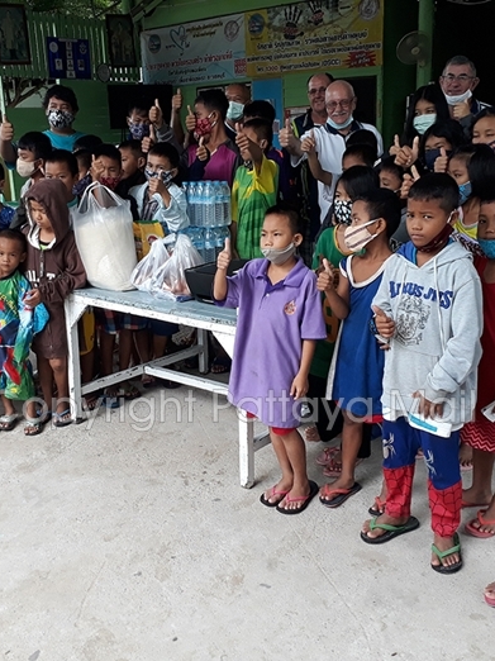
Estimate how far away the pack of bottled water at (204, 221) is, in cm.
332.8
